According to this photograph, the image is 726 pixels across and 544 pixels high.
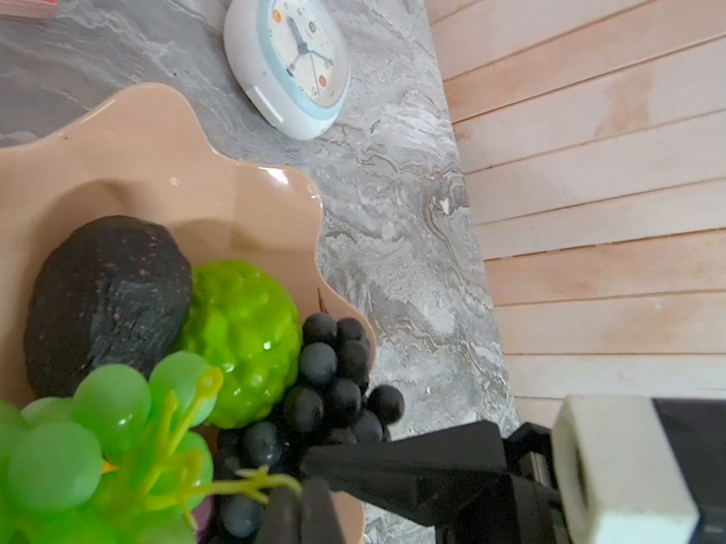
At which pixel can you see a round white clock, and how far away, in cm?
(294,51), 31.9 cm

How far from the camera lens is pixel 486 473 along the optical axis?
199 mm

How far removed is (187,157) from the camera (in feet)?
0.691

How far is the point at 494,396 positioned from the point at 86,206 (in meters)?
0.533

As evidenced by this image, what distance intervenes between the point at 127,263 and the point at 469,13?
1.913 feet

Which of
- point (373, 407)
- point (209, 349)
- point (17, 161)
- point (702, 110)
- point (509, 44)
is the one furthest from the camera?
point (509, 44)

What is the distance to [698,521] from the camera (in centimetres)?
12.2

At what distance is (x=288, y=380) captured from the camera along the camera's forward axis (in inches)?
8.60

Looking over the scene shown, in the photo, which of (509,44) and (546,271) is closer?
(509,44)

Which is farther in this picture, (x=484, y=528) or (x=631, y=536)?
(x=484, y=528)

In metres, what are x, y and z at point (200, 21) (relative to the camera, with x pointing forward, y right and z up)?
(0.287, -0.105, 0.151)

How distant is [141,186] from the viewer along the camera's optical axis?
0.206 metres

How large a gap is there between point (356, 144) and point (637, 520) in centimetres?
34.4

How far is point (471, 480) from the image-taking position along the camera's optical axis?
205 millimetres

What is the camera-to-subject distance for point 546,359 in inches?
28.65

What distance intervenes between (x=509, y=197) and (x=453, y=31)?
8.59 inches

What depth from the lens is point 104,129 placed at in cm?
17.8

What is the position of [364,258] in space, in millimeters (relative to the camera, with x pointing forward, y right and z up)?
(416, -2, 12)
